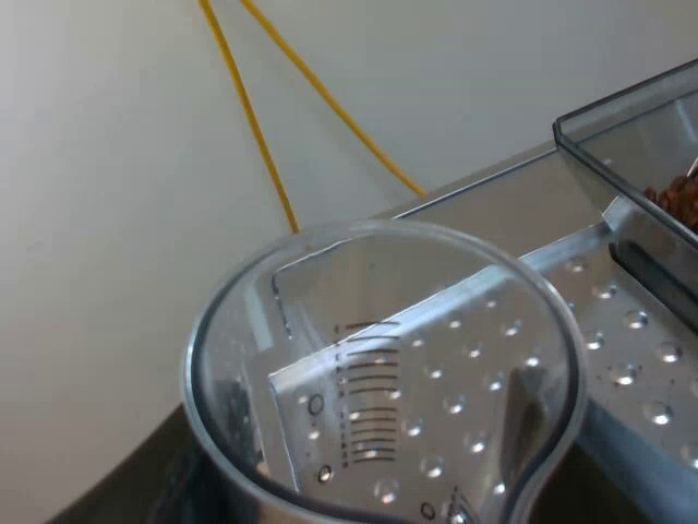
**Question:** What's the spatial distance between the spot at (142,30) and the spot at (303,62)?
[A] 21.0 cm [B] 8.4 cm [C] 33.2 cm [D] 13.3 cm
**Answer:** [A]

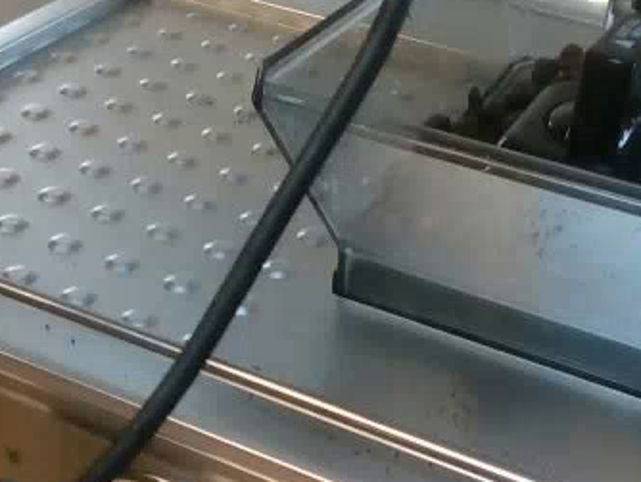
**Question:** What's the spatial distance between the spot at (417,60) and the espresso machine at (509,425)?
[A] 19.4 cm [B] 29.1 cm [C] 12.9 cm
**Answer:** [C]

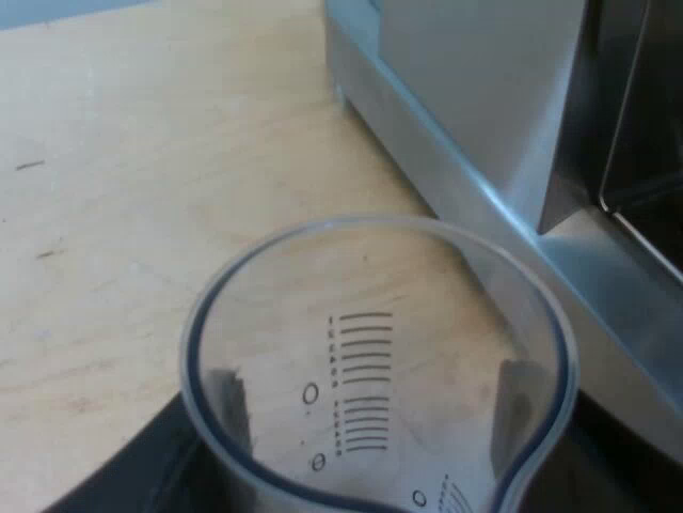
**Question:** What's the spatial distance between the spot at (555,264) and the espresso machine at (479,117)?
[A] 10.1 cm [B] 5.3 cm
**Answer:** [B]

